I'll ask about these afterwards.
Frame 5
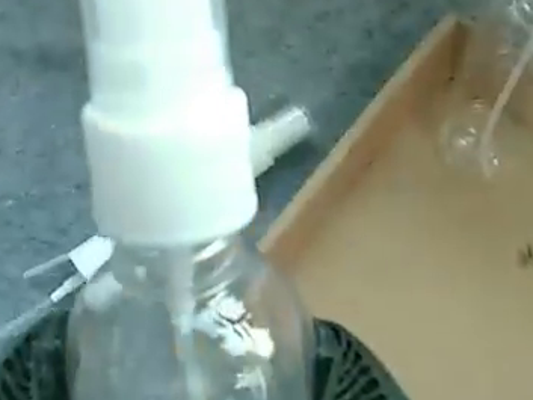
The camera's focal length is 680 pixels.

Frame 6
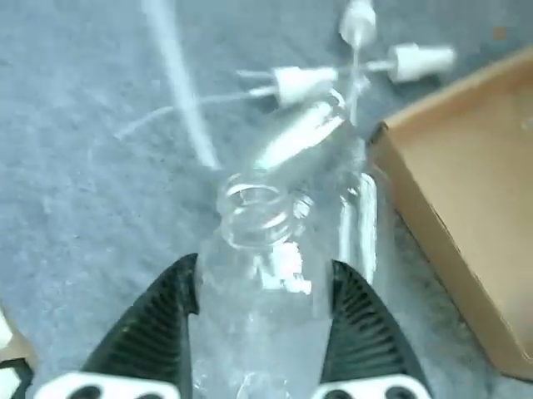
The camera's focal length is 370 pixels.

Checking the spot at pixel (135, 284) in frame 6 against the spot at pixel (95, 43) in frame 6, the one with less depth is the spot at pixel (135, 284) in frame 6.
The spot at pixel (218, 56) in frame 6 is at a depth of 26 centimetres.
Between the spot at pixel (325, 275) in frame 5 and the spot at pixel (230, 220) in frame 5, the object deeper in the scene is the spot at pixel (325, 275) in frame 5.
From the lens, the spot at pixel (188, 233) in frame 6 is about 22 centimetres away.
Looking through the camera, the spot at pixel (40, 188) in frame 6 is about 23 centimetres away.
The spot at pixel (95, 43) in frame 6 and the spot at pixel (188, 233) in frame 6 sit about 15 centimetres from each other.
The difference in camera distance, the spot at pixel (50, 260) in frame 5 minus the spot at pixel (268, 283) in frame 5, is 18 centimetres.
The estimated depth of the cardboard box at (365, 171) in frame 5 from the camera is 31 centimetres.
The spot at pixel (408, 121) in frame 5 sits 32 centimetres from the camera.
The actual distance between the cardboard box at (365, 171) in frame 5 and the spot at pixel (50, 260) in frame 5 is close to 15 centimetres.
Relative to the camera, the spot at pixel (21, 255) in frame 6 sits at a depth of 21 centimetres.
